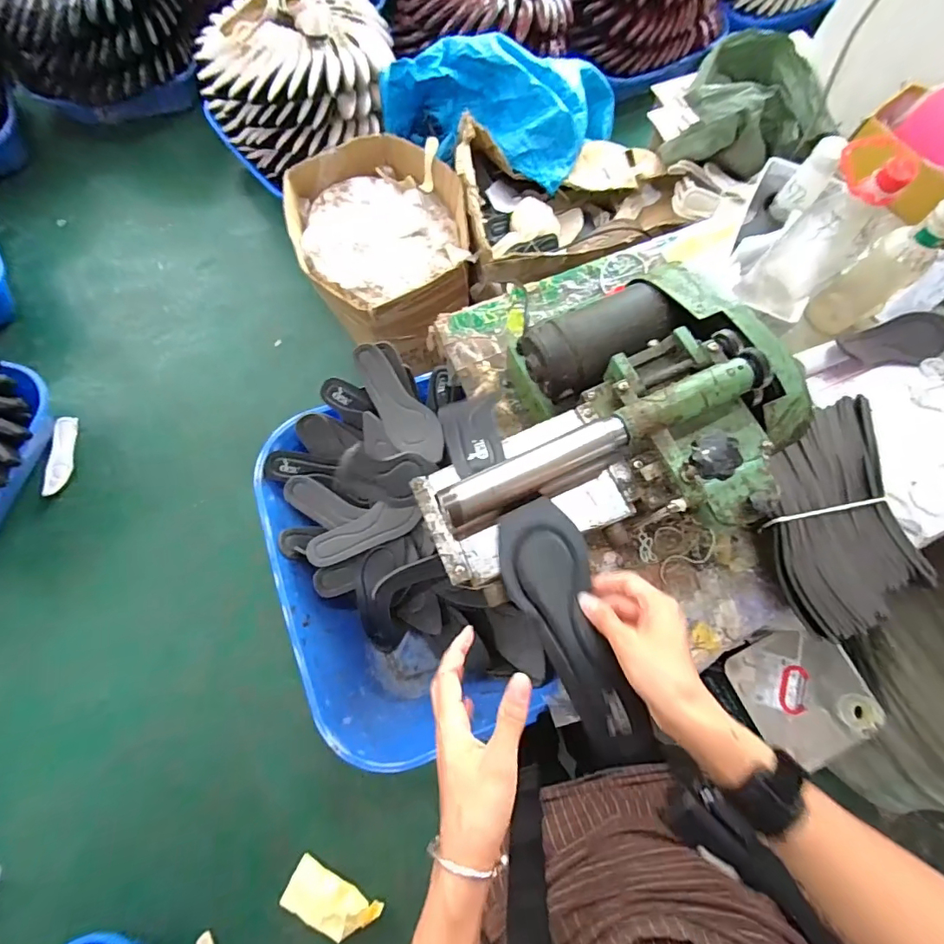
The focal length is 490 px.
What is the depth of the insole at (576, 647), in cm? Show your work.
Opposite edges: (524, 505), (619, 765)
Actual span ≈ 24.2 cm
Span in pixels = √((619 - 524)² + (765 - 505)²) = 277 px
Depth = focal length · actual span / span in pixels = 490 · 24.2 / 277 = 42.8 cm
